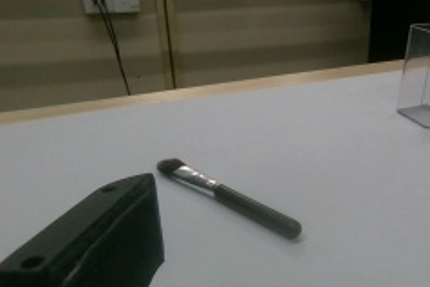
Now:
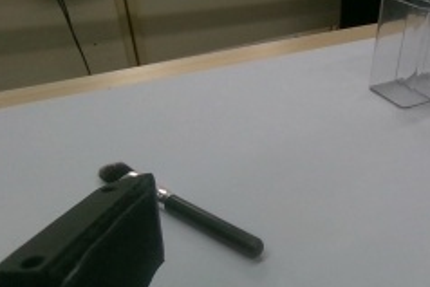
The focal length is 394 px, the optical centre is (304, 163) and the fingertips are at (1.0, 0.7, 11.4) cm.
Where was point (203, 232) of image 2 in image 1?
[248, 216]
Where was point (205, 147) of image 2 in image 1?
[246, 150]
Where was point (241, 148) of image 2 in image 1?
[279, 153]
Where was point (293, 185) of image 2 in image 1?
[327, 184]
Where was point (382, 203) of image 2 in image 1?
[407, 203]
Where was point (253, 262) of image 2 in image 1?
[291, 242]
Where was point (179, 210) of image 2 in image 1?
[227, 197]
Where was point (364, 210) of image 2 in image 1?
[391, 208]
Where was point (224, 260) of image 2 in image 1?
[266, 240]
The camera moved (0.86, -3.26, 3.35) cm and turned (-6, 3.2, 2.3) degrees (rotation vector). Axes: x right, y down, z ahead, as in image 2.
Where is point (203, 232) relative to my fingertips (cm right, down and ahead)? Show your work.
In image 1: (248, 216)
Lens distortion: small
With the camera's turn undone = (248, 216) rotated by (6, -3.2, -2.3) degrees = (227, 177)
Parallax in y = 177 - 232 = -55 px
Pixels from centre = 177 - 163 = 14 px
Depth = (focal length · move down - pixels from centre · move ahead) / parallax = (394 · (-3.26) - 14 · 3.35) / (-55) = (-1284.44 - 46.9) / (-55) = -1331.34 / (-55) = 24.2 cm
Right of the camera = (x - centre x) · depth / focal length = (203 - 304) · 24.2 / 394 = -6.2 cm
Down from the camera = (y - centre y) · depth / focal length = (232 - 163) · 24.2 / 394 = 4.2 cm
Offset = (right, down, depth) - fingertips = (-6.2, 4.2, 24.2) - (1.0, 0.7, 11.4) = (-7.2, 3.5, 12.8) cm
Between the fingers? no
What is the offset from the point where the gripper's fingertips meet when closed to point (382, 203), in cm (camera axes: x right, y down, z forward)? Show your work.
In image 1: (407, 203)
Lens distortion: small
With the camera's turn undone = (407, 203) rotated by (6, -3.2, -2.3) degrees = (384, 158)
Parallax in y = 158 - 203 = -45 px
Pixels from centre = 158 - 163 = -5 px
Depth = (focal length · move down - pixels from centre · move ahead) / parallax = (394 · (-3.26) - (-5) · 3.35) / (-45) = (-1284.44 - (-16.75)) / (-45) = -1267.69 / (-45) = 28.2 cm
Right of the camera = (x - centre x) · depth / focal length = (382 - 304) · 28.2 / 394 = 5.6 cm
Down from the camera = (y - centre y) · depth / focal length = (203 - 163) · 28.2 / 394 = 2.9 cm
Offset = (right, down, depth) - fingertips = (5.6, 2.9, 28.2) - (1.0, 0.7, 11.4) = (4.6, 2.2, 16.8) cm
Between the fingers? no
